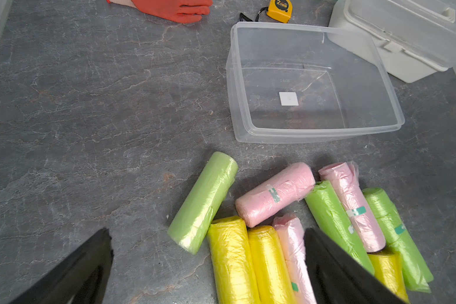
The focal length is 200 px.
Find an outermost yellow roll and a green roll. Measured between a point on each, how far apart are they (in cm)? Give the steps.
Outermost yellow roll: at (277, 297), depth ≈ 26.9 cm
Green roll: at (189, 225), depth ≈ 27.8 cm
Offset across the image ≈ 15.0 cm
Depth offset = 27.8 - 26.9 = 0.9 cm
Distance = sqrt(offset across the image^2 + depth offset^2) = sqrt(15.0^2 + 0.9^2) = 15.0 cm
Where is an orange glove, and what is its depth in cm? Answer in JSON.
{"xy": [180, 6], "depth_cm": 44.1}
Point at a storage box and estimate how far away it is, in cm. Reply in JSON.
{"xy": [307, 92], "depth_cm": 44.0}
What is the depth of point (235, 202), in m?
0.343
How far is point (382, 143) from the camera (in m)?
0.434
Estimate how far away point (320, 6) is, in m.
0.548
